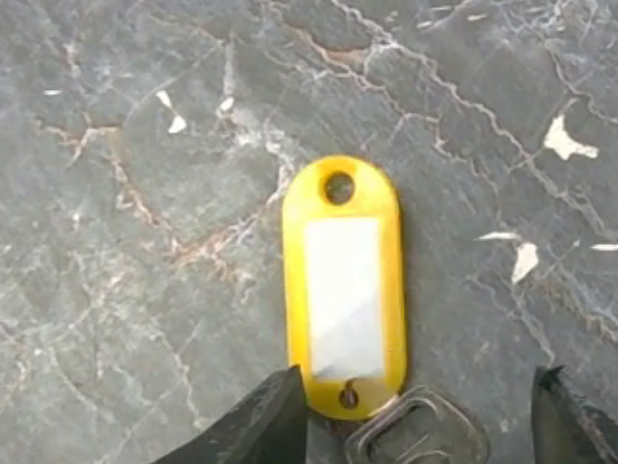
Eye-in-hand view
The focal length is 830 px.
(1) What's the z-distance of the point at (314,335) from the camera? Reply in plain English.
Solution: Close to 15.5 cm.
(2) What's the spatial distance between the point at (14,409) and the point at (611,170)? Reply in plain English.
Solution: The distance is about 12.2 cm.
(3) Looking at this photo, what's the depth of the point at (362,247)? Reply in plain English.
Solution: The point at (362,247) sits about 15.4 cm away.
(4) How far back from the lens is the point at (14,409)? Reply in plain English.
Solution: Its depth is about 16.3 cm.
